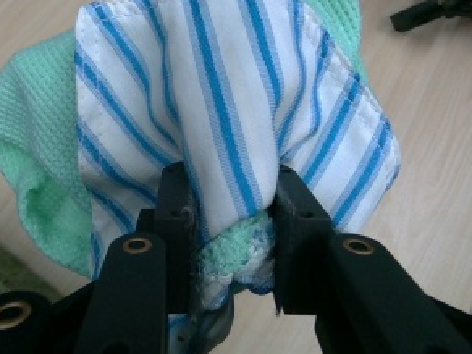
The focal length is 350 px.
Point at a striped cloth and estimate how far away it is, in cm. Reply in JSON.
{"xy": [220, 84], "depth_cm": 8.6}
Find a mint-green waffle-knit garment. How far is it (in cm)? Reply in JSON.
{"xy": [20, 120], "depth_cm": 13.0}
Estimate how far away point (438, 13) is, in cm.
32.7
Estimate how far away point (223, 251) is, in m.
0.085
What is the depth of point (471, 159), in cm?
30.9
